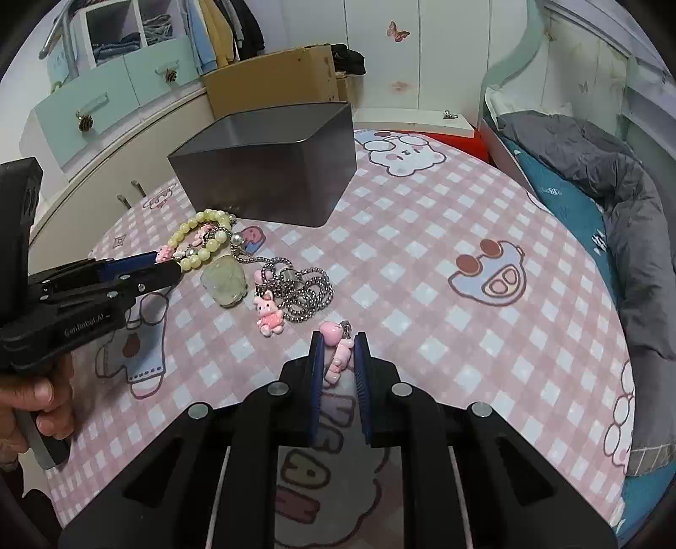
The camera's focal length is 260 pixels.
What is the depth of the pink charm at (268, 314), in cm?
15.1
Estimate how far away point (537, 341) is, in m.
0.113
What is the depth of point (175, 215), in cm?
23.5
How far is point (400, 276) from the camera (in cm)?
15.3
